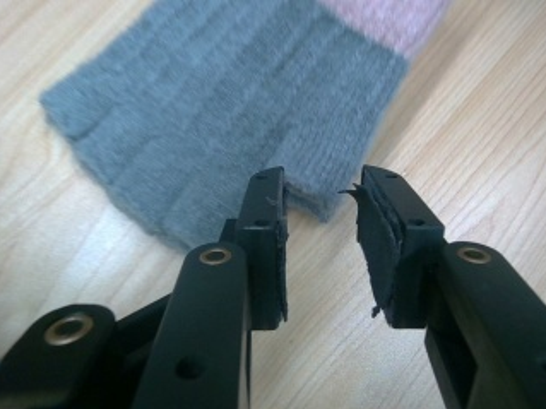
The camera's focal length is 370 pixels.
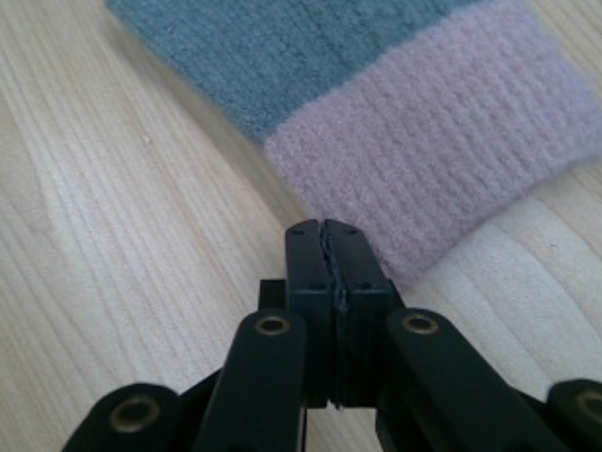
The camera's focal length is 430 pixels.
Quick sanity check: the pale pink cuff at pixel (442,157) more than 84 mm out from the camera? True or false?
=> True
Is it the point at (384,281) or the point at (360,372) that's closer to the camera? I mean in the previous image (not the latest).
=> The point at (384,281) is closest.
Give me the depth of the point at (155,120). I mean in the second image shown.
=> 123 mm or so.
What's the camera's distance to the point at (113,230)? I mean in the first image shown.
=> Approximately 149 mm.
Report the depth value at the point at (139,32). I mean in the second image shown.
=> 114 mm or so.
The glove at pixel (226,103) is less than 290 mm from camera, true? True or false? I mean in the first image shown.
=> True
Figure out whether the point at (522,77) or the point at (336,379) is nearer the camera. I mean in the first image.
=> It looks like the point at (336,379) is nearer.
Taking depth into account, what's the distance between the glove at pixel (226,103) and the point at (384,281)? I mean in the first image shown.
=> I get 91 mm.
